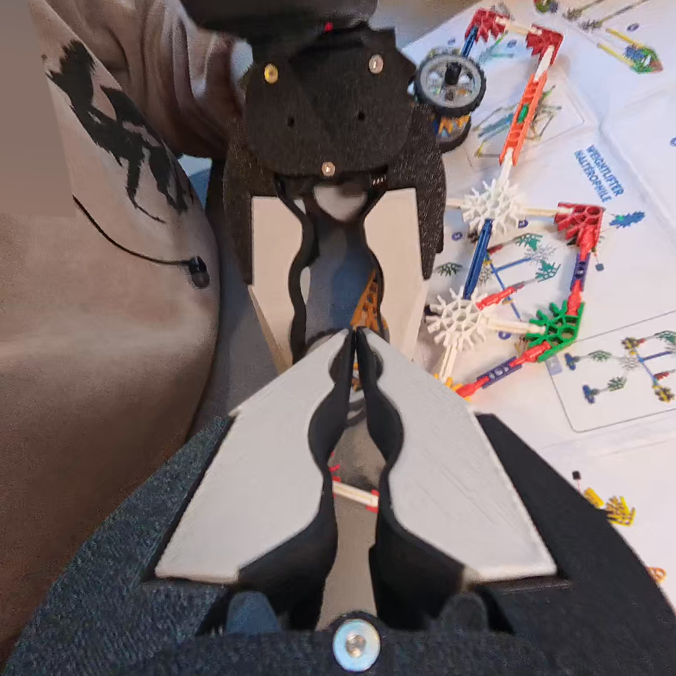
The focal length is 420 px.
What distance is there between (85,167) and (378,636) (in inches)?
12.36

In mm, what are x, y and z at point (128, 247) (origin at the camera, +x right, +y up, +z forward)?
(-136, 56, 291)

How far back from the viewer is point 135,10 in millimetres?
341

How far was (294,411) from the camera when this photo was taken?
96 millimetres

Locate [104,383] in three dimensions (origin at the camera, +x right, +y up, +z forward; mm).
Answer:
(-133, -29, 247)

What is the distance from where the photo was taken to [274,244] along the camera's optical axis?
0.668 ft

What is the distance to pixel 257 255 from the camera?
8.10 inches

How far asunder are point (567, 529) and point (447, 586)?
0.89 inches

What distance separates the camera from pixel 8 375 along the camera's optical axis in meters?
0.208

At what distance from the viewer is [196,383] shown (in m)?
0.300

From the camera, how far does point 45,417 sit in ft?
0.711

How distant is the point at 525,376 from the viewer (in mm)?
206

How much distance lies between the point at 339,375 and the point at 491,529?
57 mm

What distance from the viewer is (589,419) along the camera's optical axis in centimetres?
18.4

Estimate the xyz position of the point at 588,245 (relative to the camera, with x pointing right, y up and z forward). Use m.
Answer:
(0.134, 0.047, 0.220)

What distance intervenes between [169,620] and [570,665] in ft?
0.171

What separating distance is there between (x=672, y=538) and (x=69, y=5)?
469 mm
